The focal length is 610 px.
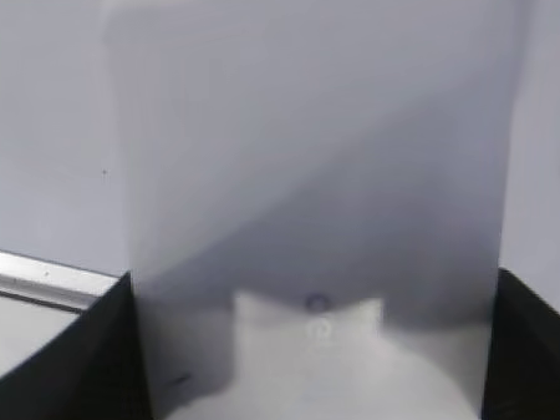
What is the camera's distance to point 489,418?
0.347 ft

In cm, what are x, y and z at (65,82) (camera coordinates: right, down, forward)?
(-8.5, -5.0, 24.7)

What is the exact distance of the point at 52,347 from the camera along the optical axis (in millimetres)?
93

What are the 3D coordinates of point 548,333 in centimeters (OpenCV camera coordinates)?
(3.9, 1.8, 8.8)

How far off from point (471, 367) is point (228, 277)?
0.158ft

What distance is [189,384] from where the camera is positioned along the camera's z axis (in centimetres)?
12.4

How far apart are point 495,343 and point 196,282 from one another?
55 mm

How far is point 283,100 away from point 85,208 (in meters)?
0.177

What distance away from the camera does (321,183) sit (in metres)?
0.109

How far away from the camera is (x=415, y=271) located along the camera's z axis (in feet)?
0.381

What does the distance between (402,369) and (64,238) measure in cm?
18.5

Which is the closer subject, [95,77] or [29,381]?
[29,381]

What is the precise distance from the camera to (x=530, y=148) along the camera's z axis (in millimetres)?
233

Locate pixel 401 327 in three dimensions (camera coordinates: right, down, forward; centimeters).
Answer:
(2.4, 2.3, 11.9)

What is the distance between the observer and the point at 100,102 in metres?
0.247

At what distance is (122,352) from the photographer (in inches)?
3.82

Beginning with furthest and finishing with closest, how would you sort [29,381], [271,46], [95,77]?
[95,77], [271,46], [29,381]

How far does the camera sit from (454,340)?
12.2 cm

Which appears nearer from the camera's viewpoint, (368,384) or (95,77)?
(368,384)

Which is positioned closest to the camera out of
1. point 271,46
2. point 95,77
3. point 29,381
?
point 29,381

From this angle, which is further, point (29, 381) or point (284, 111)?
point (284, 111)

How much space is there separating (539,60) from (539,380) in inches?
6.77

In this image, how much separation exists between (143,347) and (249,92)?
0.153ft
